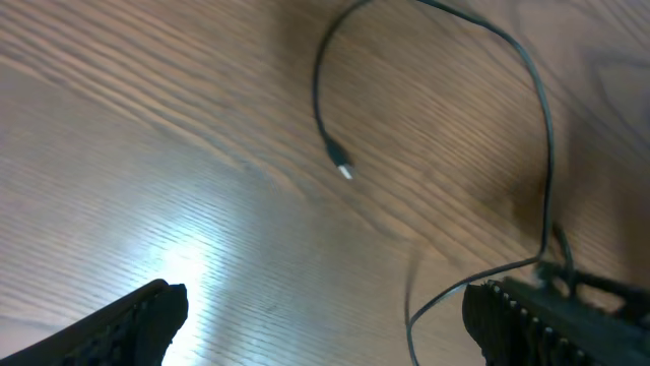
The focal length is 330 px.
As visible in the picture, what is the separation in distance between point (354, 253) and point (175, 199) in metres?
0.169

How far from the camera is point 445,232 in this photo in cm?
33.1

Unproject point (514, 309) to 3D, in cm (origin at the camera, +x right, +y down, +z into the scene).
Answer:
(4.7, 3.1, 8.2)

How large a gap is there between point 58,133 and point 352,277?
0.276 meters

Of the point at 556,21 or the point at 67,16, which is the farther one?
the point at 556,21

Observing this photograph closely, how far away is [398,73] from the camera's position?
0.974 feet

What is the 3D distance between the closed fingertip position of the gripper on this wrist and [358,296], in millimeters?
244

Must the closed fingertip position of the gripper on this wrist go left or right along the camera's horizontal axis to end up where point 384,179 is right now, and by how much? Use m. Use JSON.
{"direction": "right", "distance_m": 0.054}

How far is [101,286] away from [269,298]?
144 millimetres

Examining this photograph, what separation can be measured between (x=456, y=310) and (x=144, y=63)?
37.3cm

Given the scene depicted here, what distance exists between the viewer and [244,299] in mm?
304

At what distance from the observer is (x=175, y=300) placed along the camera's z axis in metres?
0.103

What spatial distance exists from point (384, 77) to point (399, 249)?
163 mm

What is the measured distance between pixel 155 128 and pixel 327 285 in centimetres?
20.5

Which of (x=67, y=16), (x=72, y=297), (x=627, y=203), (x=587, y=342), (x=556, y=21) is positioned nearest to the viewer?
(x=587, y=342)

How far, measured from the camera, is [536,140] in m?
0.334

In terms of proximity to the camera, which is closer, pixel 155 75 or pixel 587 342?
pixel 587 342

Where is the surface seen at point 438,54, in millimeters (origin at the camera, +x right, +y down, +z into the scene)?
(101, -118, 301)

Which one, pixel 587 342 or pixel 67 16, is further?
pixel 67 16

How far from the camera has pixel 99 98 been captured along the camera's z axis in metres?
0.256

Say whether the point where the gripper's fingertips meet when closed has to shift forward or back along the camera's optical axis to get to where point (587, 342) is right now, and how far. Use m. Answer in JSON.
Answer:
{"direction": "back", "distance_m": 0.033}

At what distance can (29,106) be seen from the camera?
0.817ft

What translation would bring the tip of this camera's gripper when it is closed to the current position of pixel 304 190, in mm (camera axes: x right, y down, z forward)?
(-20, -27, 203)

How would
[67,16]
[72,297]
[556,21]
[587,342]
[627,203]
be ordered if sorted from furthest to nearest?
[627,203]
[556,21]
[72,297]
[67,16]
[587,342]

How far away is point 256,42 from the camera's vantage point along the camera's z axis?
27.1cm

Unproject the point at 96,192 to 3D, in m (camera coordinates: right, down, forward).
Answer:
(-0.188, 0.008, 0.267)

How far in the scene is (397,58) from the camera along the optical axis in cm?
29.5
